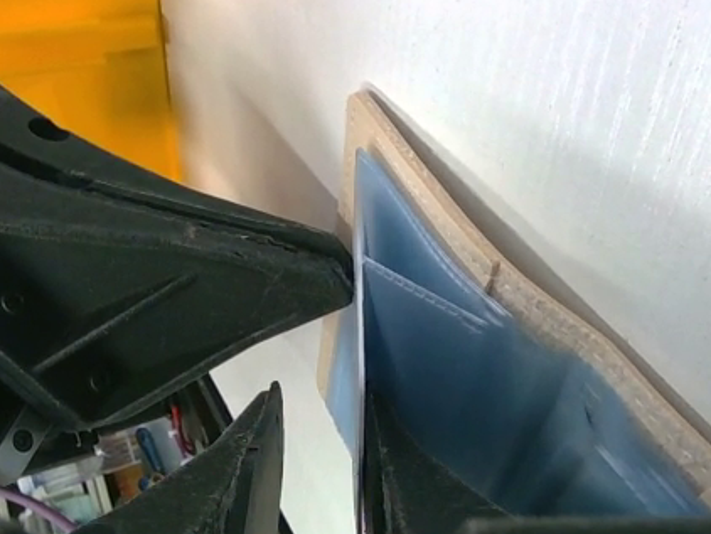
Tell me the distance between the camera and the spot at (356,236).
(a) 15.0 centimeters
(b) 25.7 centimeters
a
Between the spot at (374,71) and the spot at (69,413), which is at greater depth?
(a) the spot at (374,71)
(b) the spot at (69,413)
b
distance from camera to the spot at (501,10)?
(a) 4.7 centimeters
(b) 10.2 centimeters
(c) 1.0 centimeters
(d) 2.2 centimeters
b
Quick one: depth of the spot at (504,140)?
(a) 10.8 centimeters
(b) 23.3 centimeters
a
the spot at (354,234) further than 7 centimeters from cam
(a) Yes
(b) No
a
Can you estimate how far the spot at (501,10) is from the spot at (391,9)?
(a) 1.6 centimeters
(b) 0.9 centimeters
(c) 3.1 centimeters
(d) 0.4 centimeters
c
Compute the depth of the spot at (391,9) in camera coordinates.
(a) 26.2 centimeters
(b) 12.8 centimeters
b
